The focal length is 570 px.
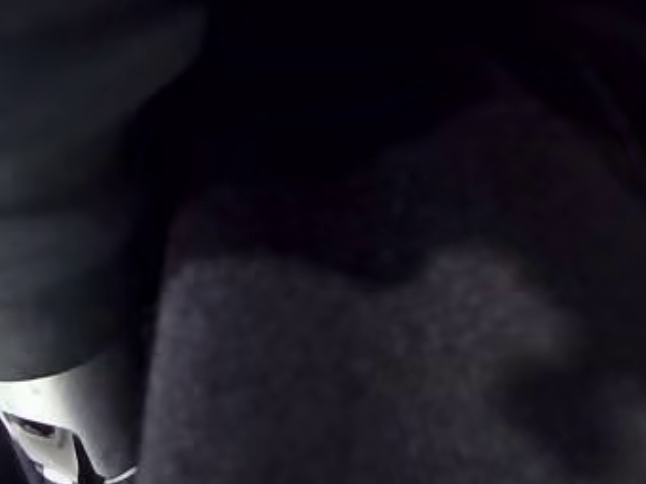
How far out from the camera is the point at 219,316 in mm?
63

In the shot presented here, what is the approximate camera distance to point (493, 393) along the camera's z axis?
0.209 feet

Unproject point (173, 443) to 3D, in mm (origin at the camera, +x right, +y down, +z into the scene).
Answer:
(-15, 21, 57)

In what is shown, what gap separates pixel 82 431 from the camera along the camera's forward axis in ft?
0.24

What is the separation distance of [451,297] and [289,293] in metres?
0.02

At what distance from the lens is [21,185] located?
2.08 inches

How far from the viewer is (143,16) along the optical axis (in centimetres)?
5.1

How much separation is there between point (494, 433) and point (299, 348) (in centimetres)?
2.2

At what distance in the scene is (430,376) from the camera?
64 mm

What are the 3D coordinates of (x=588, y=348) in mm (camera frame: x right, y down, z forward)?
(29, 12, 68)

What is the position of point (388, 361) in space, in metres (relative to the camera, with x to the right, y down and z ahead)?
(0.007, 0.013, 0.064)

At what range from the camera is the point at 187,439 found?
2.22 inches

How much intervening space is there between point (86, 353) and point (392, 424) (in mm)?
37

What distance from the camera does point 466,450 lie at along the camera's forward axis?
6.0cm

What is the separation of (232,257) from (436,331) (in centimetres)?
2.5

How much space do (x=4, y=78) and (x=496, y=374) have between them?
0.06 meters

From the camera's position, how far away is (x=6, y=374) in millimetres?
64

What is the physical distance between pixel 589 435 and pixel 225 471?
0.125 feet
